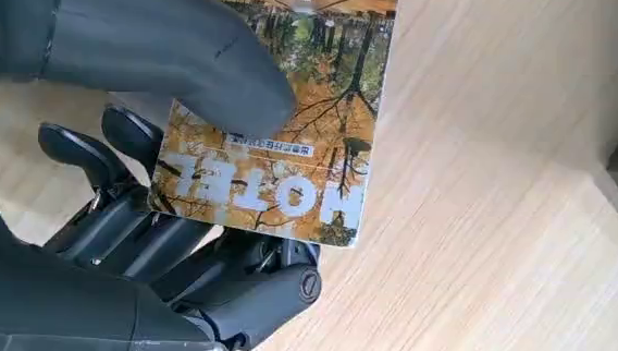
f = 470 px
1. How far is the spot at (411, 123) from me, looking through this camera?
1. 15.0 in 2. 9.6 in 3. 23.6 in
2
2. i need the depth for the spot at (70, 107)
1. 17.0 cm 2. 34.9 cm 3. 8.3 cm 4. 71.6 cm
1
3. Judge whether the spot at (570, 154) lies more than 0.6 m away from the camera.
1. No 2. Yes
1
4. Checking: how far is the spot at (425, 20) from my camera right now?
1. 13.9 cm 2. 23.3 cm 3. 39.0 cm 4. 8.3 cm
2
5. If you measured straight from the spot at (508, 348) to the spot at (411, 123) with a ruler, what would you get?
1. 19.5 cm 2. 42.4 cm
1
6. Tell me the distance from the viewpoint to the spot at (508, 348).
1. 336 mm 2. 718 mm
1
